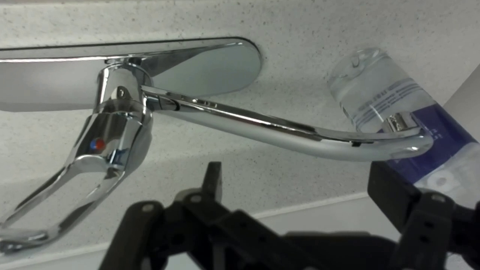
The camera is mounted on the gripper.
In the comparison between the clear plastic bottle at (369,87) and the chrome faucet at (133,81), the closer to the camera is the chrome faucet.
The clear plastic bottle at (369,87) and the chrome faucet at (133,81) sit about 0.24 meters from each other.
